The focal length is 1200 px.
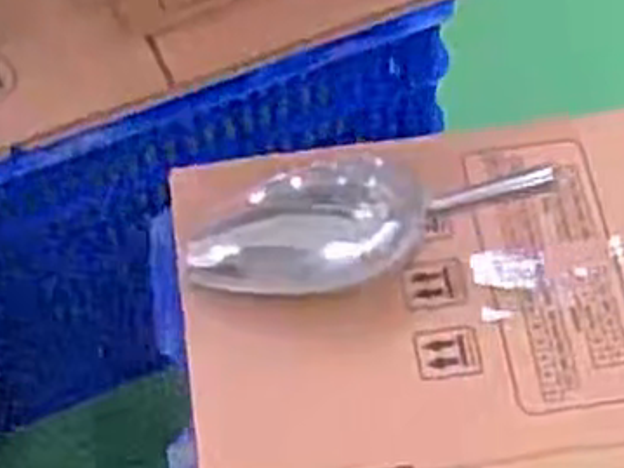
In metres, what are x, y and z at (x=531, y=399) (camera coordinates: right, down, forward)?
(0.135, 0.101, 0.727)

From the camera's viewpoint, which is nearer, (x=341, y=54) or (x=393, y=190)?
(x=393, y=190)

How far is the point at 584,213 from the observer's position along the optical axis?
2.591 ft

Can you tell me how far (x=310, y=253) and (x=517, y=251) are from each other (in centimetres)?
13.6

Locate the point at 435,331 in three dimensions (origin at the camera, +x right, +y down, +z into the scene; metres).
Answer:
(0.078, 0.062, 0.756)

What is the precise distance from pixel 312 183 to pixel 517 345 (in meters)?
0.164

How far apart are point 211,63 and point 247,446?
311 mm

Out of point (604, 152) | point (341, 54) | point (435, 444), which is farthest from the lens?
point (341, 54)

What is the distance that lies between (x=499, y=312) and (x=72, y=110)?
33.9cm

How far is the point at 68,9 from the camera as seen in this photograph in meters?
0.872

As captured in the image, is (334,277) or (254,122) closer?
(334,277)

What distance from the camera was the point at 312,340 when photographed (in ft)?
2.476

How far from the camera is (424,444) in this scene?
713mm

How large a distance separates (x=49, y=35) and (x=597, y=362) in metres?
0.444

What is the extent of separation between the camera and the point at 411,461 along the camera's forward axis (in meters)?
0.707

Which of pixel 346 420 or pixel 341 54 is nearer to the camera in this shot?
pixel 346 420

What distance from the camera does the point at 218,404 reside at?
727 mm

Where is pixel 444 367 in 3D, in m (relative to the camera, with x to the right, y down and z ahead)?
(0.082, 0.083, 0.742)

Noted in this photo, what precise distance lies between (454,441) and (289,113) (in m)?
0.325

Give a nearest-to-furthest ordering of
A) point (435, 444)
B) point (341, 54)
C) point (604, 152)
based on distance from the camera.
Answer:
point (435, 444) → point (604, 152) → point (341, 54)

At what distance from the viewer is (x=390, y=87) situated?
0.959 m

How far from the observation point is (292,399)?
0.730 metres

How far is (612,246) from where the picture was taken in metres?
0.780
